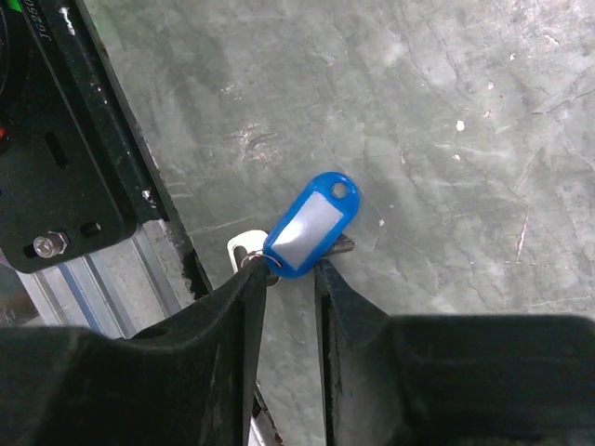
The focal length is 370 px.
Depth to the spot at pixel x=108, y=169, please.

154 mm.

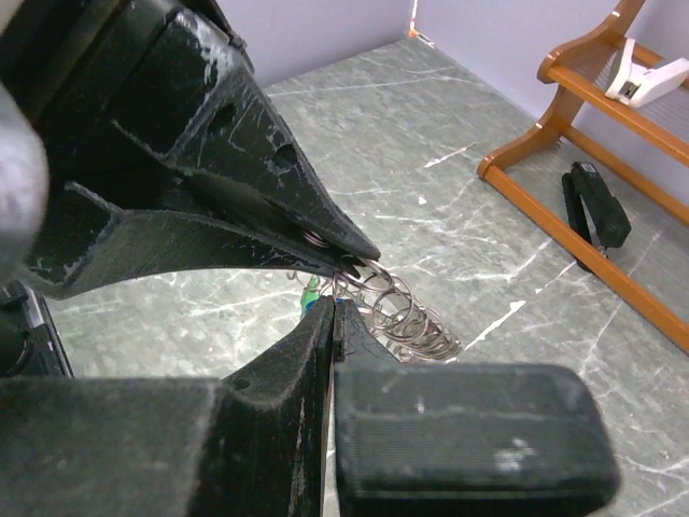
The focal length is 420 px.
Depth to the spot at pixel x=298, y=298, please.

464 mm.

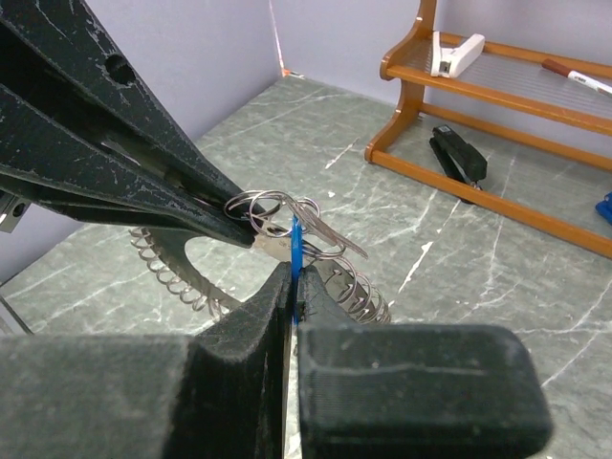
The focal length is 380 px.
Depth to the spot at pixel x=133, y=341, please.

34 mm.

